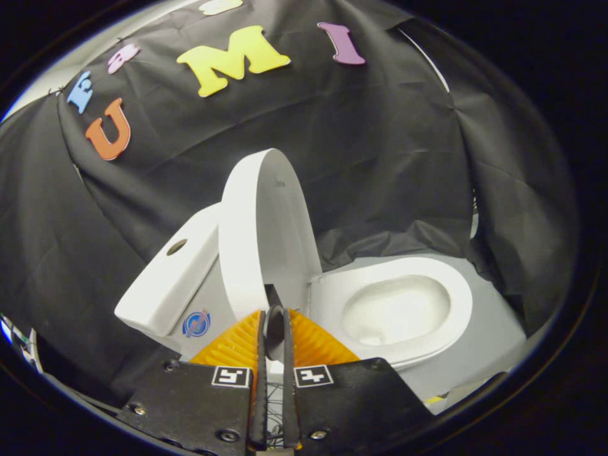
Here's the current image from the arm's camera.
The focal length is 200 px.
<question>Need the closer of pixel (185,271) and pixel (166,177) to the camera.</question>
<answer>Pixel (185,271)</answer>
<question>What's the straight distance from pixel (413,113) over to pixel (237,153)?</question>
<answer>836 mm</answer>
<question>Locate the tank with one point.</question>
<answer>(170,278)</answer>
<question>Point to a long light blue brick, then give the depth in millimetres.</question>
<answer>There isn't a long light blue brick in this view.</answer>
